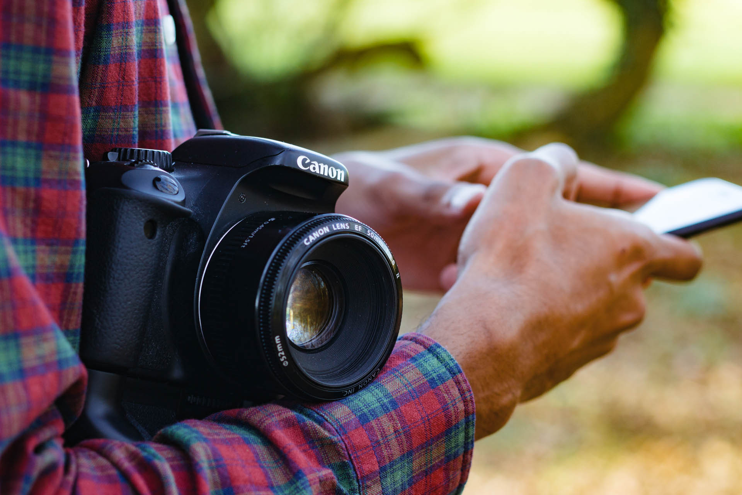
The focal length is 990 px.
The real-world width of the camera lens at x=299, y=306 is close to 6.6 centimeters.
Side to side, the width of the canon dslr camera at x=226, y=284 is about 11.1 centimeters.
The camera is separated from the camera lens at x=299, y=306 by 36.9 centimeters.
